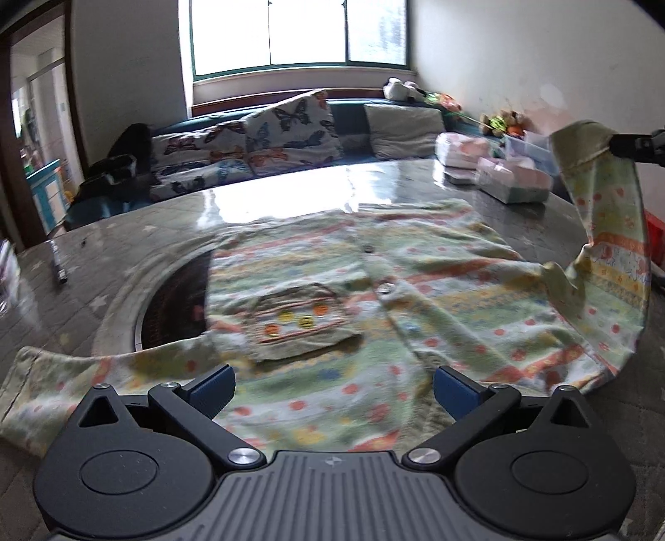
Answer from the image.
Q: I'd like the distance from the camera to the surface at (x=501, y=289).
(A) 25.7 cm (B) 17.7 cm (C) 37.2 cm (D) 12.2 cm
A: A
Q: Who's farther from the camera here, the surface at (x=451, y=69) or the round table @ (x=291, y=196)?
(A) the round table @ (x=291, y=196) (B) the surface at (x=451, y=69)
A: B
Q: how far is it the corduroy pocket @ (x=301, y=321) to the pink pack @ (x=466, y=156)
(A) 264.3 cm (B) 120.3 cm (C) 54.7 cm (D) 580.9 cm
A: C
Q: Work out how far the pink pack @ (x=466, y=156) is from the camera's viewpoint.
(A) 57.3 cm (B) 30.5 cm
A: A
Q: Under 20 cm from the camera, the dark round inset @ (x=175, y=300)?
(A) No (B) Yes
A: A
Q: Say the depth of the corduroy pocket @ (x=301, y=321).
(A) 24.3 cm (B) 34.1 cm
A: A
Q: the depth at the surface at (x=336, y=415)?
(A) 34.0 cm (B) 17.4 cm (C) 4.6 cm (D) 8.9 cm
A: B
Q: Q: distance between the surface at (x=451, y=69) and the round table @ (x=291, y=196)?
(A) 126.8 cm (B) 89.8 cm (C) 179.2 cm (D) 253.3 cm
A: D
